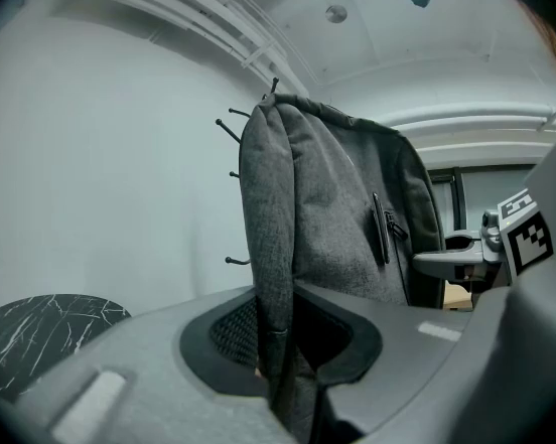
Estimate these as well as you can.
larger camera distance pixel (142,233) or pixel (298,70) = Pixel (298,70)
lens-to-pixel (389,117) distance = 918mm
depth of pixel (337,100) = 1526mm
